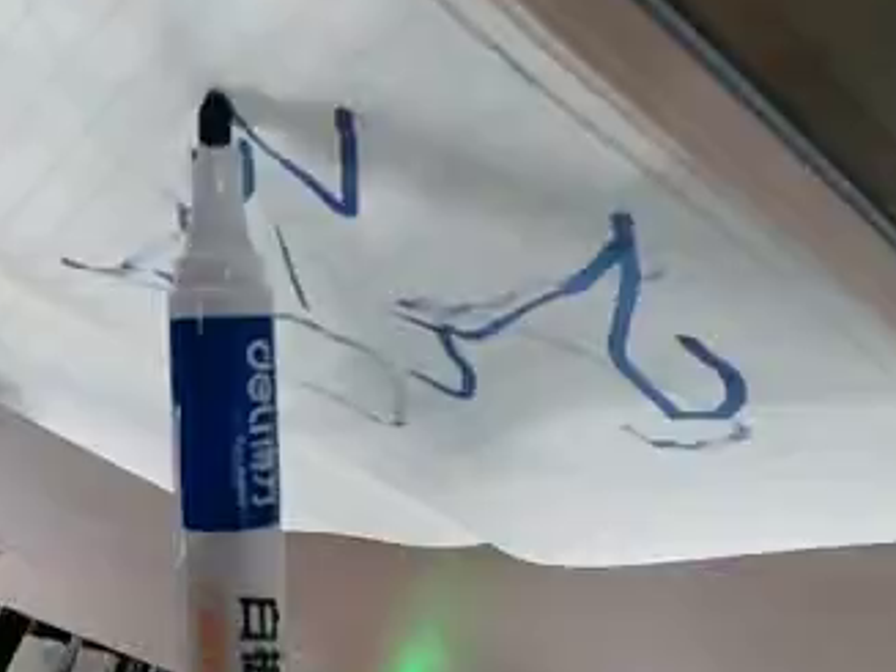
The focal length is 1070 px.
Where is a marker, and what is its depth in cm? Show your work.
Location: (220, 303)
Edge pixels: (185, 575), (284, 572)
Apparent size = √((284 − 185)² + (575 − 572)²) = 99 px
True size ≈ 1.3 cm
Depth = focal length × true size / apparent size = 1070 × 1.3 / 99 = 14.1 cm
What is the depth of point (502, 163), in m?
0.132
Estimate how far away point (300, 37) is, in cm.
12.3
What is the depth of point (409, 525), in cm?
28.7
